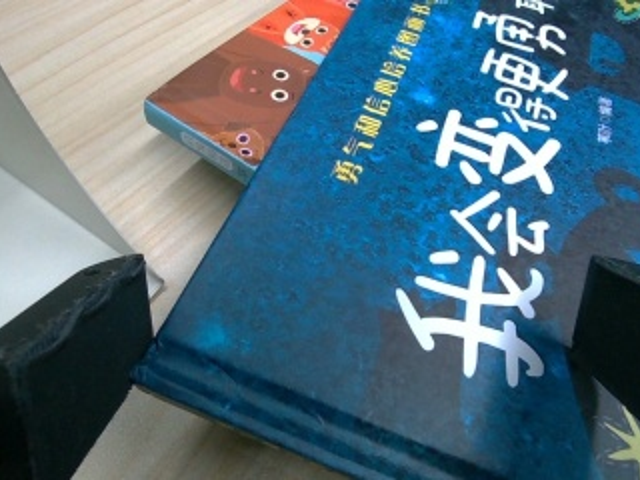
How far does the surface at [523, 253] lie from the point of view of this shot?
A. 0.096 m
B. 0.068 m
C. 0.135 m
A. 0.096 m

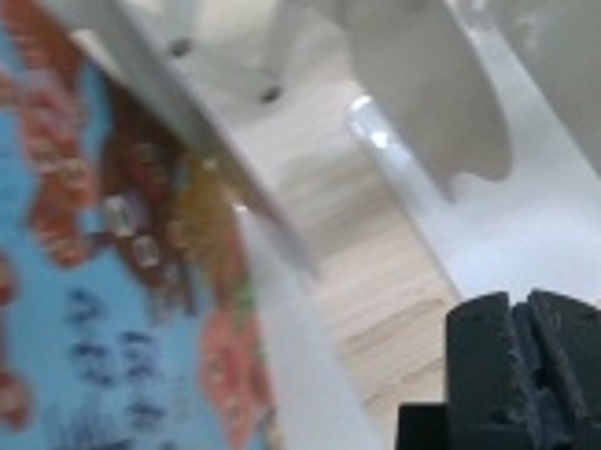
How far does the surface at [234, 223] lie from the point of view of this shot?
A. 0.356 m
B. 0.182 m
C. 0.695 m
A. 0.356 m

